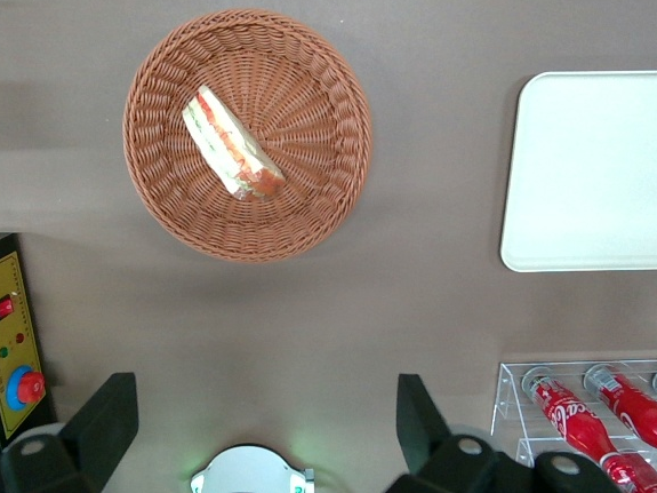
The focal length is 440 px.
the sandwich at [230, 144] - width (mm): 55
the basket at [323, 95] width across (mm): 292
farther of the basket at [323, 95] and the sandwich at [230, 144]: basket
